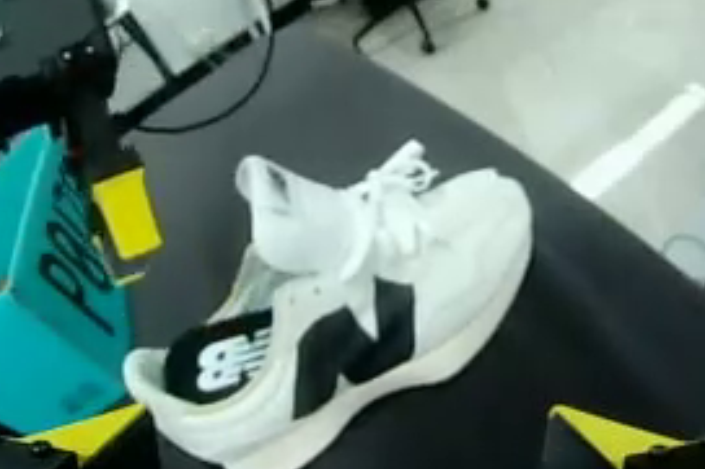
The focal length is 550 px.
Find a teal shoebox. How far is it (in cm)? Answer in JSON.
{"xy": [9, 335], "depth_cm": 37.4}
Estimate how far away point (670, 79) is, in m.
1.537
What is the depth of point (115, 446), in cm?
8.5
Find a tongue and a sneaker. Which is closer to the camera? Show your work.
Tongue: at (304, 218), depth ≈ 29.6 cm
Sneaker: at (379, 283), depth ≈ 32.7 cm
Comparison: 29.6 < 32.7
Closer to the camera: tongue
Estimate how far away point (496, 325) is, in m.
0.340
